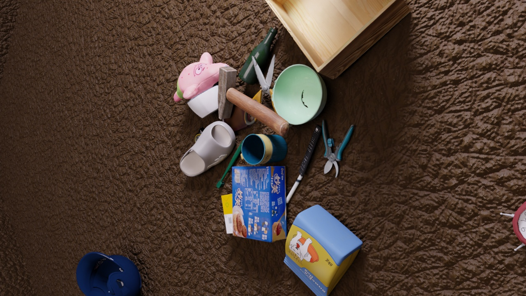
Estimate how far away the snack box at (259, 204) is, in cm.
107.3
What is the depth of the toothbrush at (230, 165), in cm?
118.7
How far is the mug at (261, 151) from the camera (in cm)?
104.8
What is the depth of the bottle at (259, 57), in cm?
107.2
